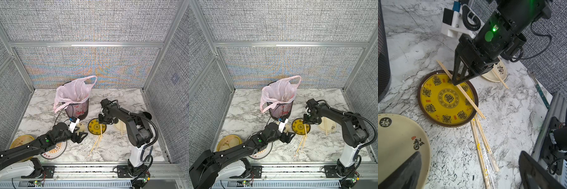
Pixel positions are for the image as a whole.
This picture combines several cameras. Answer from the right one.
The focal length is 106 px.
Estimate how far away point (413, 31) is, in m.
0.329
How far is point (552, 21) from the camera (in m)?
0.460
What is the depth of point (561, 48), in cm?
48.0
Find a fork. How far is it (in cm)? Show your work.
Location: (534, 80)
Endpoints: (528, 68), (549, 107)
Span in pixels = √((549 − 528)² + (107 − 68)²) = 44 px
Physical span ≈ 19.6 cm
Distance = focal length × physical span ÷ span in pixels = 106 × 19.6 ÷ 44 = 47.2 cm
